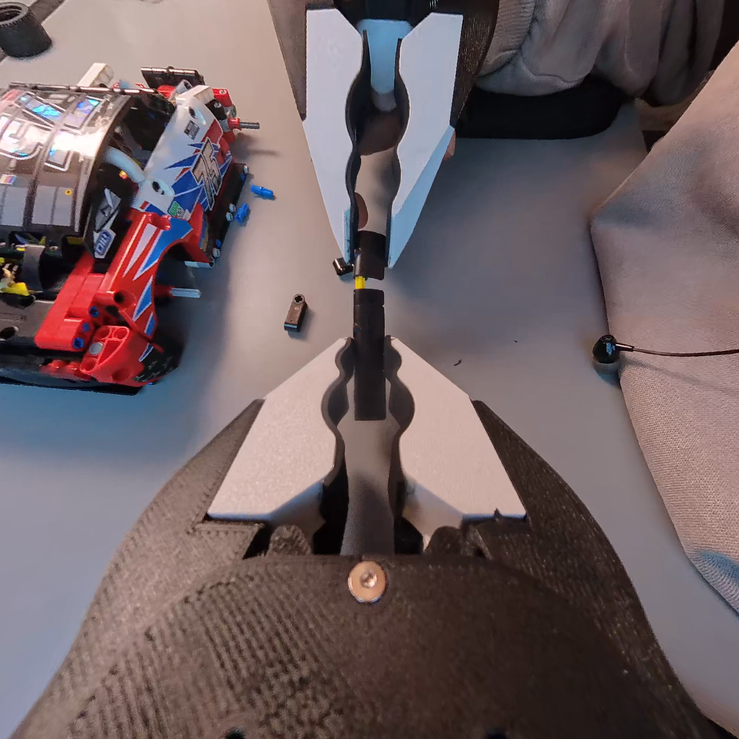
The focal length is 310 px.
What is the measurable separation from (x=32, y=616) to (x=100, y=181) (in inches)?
7.70

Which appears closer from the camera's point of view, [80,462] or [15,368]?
[15,368]

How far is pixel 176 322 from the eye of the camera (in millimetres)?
188

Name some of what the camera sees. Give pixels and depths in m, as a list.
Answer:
- loose black connector (296, 311): 0.183 m
- tyre (20, 24): 0.280 m

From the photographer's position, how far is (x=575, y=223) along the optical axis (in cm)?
21.7

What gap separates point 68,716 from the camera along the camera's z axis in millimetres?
40

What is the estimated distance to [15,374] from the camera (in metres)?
0.147

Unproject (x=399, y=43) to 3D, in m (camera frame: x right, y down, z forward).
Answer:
(0.013, -0.139, 0.132)

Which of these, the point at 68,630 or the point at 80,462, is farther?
the point at 80,462

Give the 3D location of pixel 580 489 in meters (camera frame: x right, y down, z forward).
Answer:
(0.104, 0.059, 0.153)

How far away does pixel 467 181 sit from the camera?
0.234 metres

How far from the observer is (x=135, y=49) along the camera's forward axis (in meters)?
0.301

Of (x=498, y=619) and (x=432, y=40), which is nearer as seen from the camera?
(x=498, y=619)

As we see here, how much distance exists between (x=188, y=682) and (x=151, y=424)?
156 mm

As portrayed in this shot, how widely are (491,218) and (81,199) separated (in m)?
0.232

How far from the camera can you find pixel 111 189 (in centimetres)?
14.8

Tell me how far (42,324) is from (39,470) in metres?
0.078

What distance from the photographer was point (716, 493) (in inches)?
5.15
